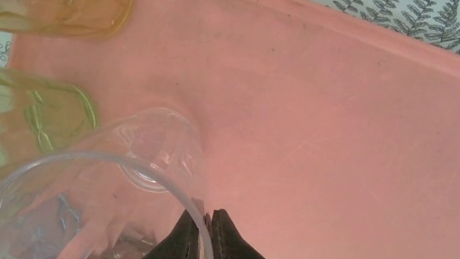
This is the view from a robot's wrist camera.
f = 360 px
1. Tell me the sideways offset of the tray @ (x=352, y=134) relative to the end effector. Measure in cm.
9.5 centimetres to the right
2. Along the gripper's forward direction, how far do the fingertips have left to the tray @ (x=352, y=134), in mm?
90 millimetres
